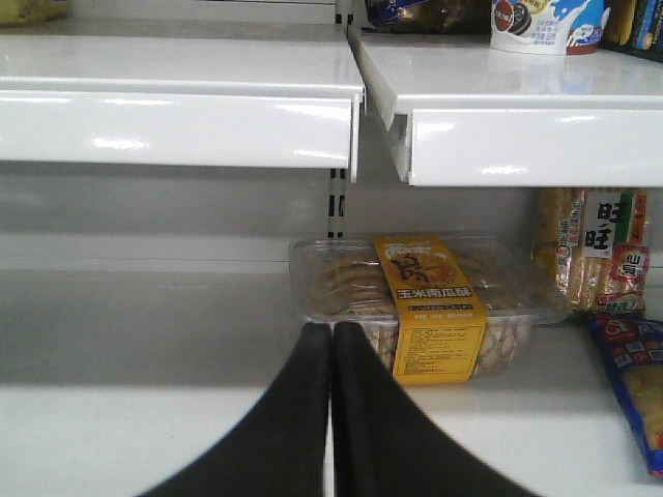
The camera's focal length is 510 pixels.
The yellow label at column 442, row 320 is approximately 7.1 centimeters in width.
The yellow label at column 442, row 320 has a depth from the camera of 41.7 centimeters.
